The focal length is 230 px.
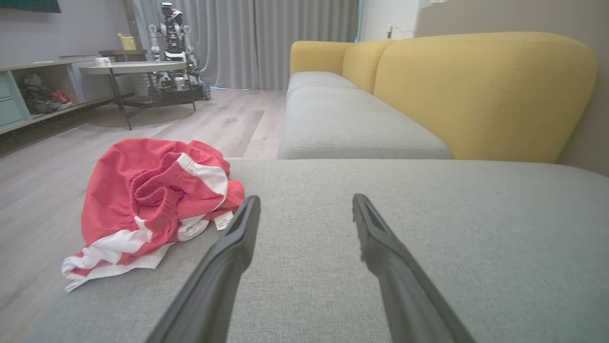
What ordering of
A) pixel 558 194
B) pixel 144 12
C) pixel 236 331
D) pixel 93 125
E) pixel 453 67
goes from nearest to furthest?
1. pixel 236 331
2. pixel 558 194
3. pixel 453 67
4. pixel 93 125
5. pixel 144 12

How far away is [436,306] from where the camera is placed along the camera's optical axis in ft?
0.19

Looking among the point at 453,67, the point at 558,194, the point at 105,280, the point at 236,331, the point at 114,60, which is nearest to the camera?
the point at 236,331

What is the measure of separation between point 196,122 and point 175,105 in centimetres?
80.5

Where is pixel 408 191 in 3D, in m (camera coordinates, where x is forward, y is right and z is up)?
(0.406, 0.182, -0.017)

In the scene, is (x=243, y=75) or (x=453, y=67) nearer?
(x=453, y=67)

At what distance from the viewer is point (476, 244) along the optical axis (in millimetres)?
302

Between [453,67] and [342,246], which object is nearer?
[342,246]

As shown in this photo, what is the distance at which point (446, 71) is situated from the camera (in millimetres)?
846

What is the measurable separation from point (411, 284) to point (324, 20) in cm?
402.4

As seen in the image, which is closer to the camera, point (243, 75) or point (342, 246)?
point (342, 246)

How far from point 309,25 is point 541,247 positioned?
386.2cm

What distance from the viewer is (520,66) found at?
59.4 cm

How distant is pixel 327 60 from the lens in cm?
271.8

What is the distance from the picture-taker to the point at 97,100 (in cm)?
205.0

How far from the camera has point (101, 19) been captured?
2413 millimetres

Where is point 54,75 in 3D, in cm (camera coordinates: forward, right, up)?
(176.8, -204.4, 86.9)

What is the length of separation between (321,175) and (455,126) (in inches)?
23.97

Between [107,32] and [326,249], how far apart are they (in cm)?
363.1

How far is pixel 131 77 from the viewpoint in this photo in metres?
2.84

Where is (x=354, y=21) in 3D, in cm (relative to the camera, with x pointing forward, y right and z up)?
(332.2, 71.4, 232.0)

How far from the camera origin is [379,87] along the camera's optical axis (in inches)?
61.13

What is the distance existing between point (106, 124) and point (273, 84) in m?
2.40
